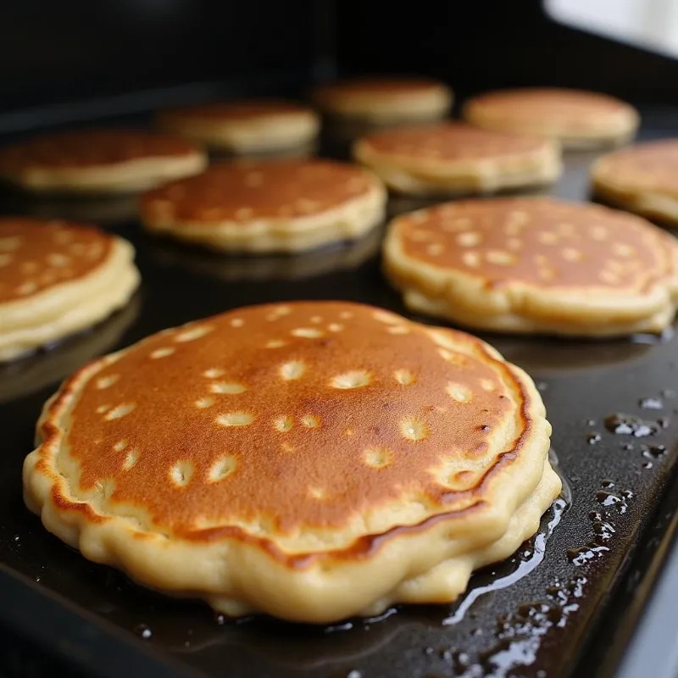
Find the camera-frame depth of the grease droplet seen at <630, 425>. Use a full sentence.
The grease droplet seen at <630, 425> has a depth from the camera of 0.301 m.
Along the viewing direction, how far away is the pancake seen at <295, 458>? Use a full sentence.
From the viewpoint of this photo, the pancake seen at <295, 458> is 0.257 m away.
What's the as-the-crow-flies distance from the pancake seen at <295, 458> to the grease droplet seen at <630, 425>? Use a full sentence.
The distance from the pancake seen at <295, 458> to the grease droplet seen at <630, 425> is 0.087 m.
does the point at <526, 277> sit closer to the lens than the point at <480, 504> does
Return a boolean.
False
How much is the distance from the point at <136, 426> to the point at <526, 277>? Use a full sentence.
As the crow flies, the point at <136, 426> to the point at <526, 277> is 0.125 m.
